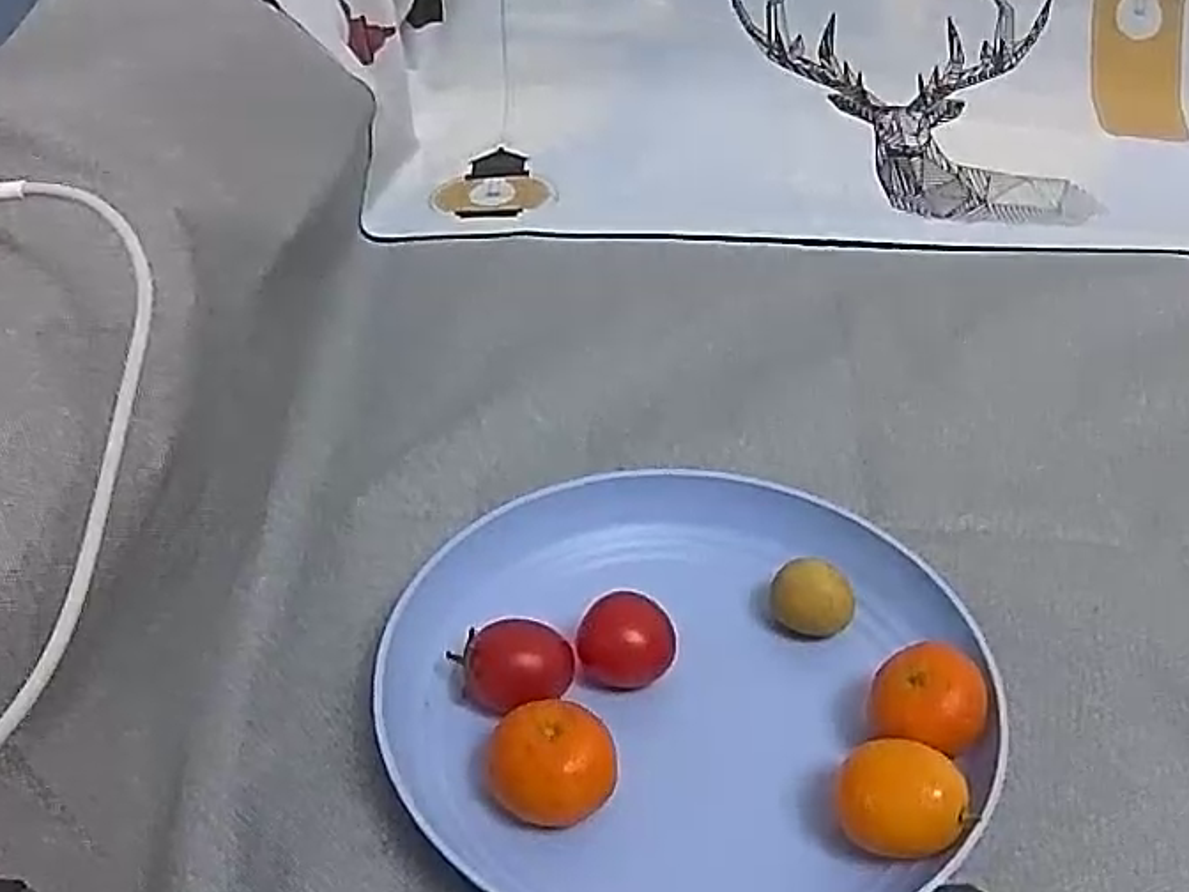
| camera range to the tiny orange near (551, 756) | 37.7cm |
| lens-to-red fruit near (512, 661) distance | 40.9cm |
| measured distance the blue plate near (719, 861) to the tiny orange near (551, 756) | 5.9cm |
